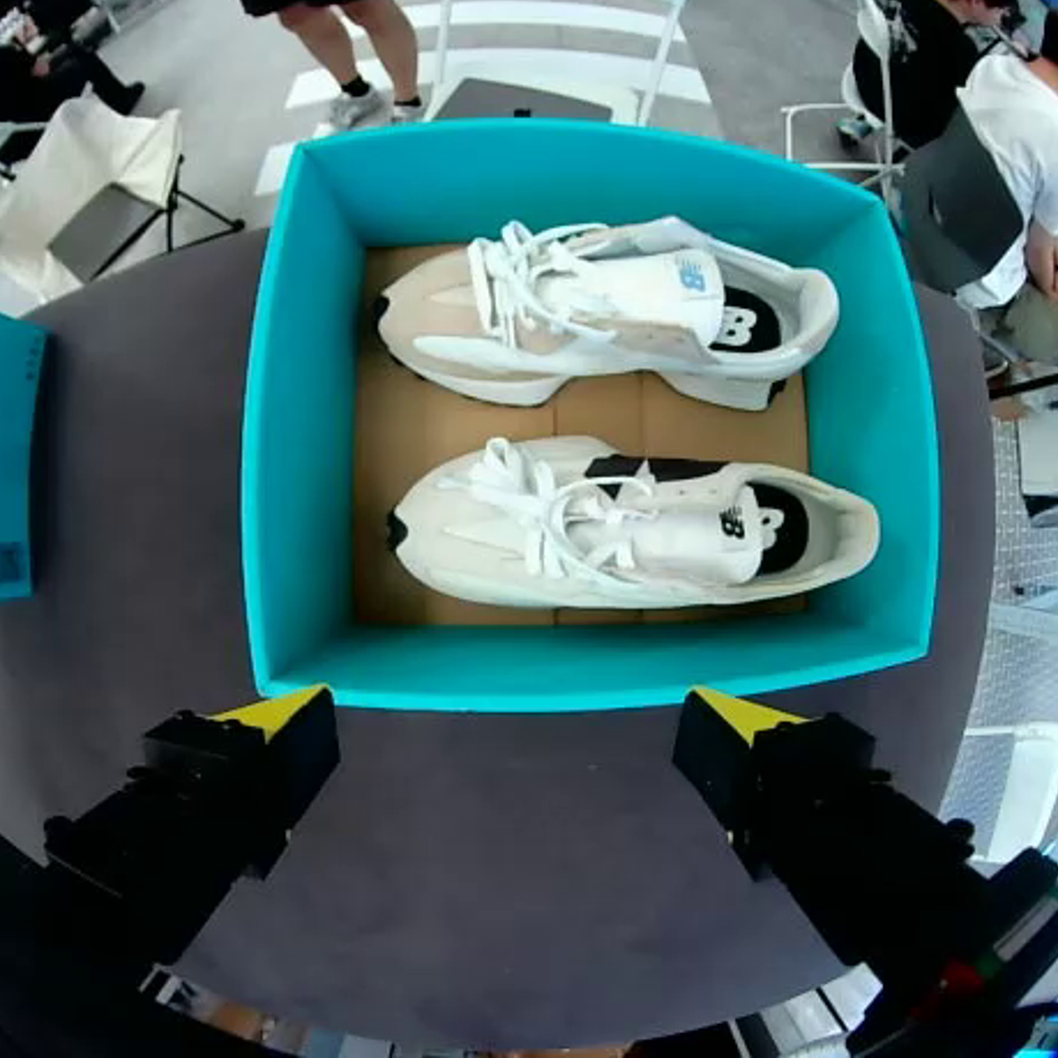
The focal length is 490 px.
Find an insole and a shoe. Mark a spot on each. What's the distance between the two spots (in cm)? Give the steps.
Insole: at (750, 337), depth: about 28.7 cm
Shoe: at (561, 522), depth: about 24.8 cm
Difference in the image plane: about 18.6 cm
Depth difference = 28.7 - 24.8 = 3.9 cm
Straight-line distance = sqrt(difference in the image plane^2 + depth difference^2) = sqrt(18.6^2 + 3.9^2) = 19.0 cm
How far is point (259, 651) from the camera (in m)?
0.197
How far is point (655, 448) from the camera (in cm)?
33.4
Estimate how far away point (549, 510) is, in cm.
24.8
